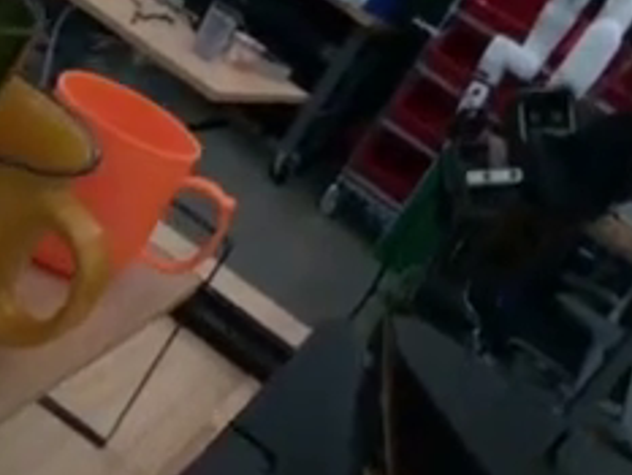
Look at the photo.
Q: What distance separates the spot at (172, 337) from the camera, in millimetres?
A: 814 mm
Q: I want to know how far the spot at (595, 348) is from the camera. Measure in millimetres.
A: 2903 mm
Q: Which one is more distant from the lens: the spot at (589, 454) or the spot at (69, 4)?
A: the spot at (69, 4)
Q: Can you estimate how far the spot at (589, 454) is from the spot at (172, 337), in millimetres?
A: 764 mm
Q: Distance of the spot at (185, 316) from the lens, in millimetres?
A: 853 mm
Q: Which of these is closer to the viewer: the spot at (424, 109) or the spot at (435, 416)?
A: the spot at (435, 416)
Q: Tell me the distance between the spot at (435, 416) and the spot at (185, 316). Measure in millimetres.
A: 789 mm
